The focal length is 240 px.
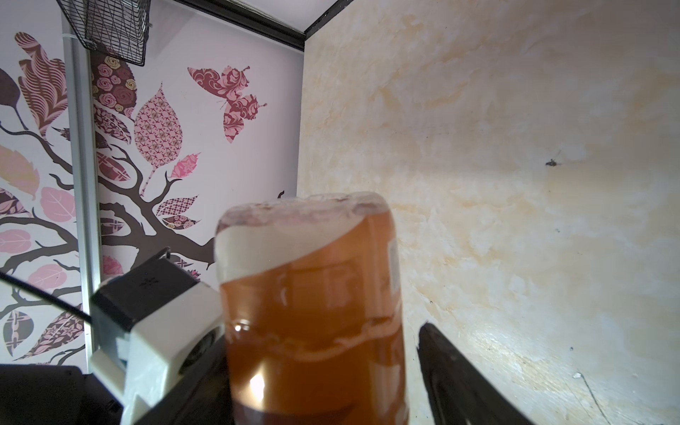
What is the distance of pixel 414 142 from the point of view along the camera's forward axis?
351mm

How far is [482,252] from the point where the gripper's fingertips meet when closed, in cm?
25.5

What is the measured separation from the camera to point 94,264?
0.483 m

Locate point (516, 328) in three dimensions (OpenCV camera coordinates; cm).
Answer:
(19.6, 12.4, 25.0)

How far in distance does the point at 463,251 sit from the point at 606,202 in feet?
0.424

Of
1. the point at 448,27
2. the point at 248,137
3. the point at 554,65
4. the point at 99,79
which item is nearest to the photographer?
the point at 554,65

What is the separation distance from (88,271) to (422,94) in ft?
2.273

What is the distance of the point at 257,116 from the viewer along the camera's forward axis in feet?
2.132

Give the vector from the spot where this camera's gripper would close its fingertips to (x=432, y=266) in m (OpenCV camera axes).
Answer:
(0.142, 0.033, 0.234)

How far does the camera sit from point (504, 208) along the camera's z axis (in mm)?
259

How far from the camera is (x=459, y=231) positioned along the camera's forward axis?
29.7cm

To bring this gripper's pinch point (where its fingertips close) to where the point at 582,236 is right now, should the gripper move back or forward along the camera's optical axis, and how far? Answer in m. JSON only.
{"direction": "forward", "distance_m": 0.116}

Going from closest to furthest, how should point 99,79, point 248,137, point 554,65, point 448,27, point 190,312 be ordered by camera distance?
point 190,312
point 554,65
point 448,27
point 99,79
point 248,137

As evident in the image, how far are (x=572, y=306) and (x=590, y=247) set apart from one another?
5.3cm

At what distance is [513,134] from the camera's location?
0.823ft

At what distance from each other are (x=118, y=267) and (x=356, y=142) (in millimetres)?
574

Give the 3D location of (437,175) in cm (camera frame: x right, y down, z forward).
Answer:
(14.5, -3.4, 32.1)

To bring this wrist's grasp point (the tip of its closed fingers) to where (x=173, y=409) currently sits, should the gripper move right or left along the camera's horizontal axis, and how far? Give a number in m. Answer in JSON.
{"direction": "left", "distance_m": 0.038}

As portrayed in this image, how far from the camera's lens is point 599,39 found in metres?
0.201

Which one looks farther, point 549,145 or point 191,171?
point 191,171

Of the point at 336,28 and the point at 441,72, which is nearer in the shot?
the point at 441,72

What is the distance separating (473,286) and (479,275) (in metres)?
0.015

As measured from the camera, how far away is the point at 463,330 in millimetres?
294

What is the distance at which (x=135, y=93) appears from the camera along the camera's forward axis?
0.502 meters

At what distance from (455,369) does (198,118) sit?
658 mm

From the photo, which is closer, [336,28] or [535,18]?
[535,18]

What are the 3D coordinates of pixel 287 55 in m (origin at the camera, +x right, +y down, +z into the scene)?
(-0.121, -0.386, 0.670)
